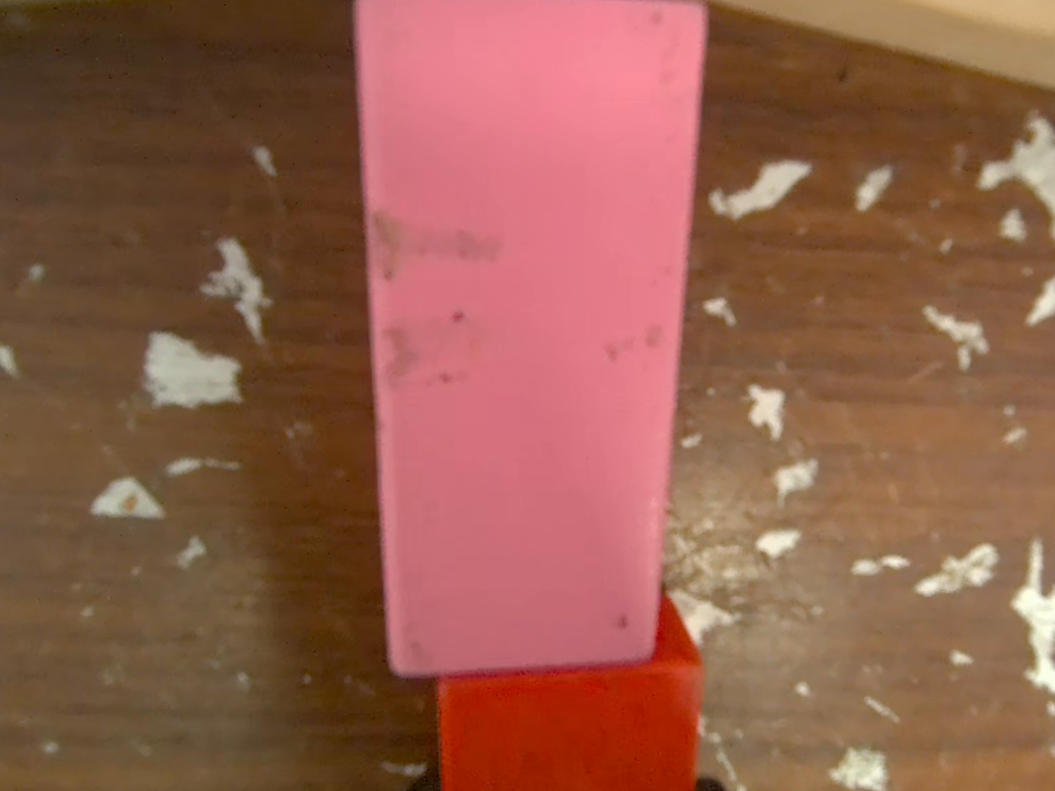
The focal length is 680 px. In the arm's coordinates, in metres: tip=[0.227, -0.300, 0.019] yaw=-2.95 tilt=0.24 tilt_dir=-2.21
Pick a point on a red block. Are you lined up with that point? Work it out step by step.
Red block: at (563, 734)
Where the gripper would land: (552, 778)
Offset right in the image: about -0.002 m
Offset up in the image: about 0.022 m
Image right, in the arm's axes = (cos(yaw), sin(yaw)) = (cos(-2.95), sin(-2.95)) = (-0.982, -0.190)
Image up, in the arm's axes = (-sin(yaw), cos(yaw)) = (0.190, -0.982)
Move = offset right * image right + offset up * image up = -0.002 * (-0.982, -0.190) + 0.022 * (0.190, -0.982) = (0.006, -0.021) m
Target = tip + move = (0.227, -0.300) + (0.006, -0.021) = (0.233, -0.321) m
Distance to move = sqrt(0.006^2 + (-0.021)^2) = 0.022 m
Lined up (within 0.02 m)? 0.022 >= 0.02, so no
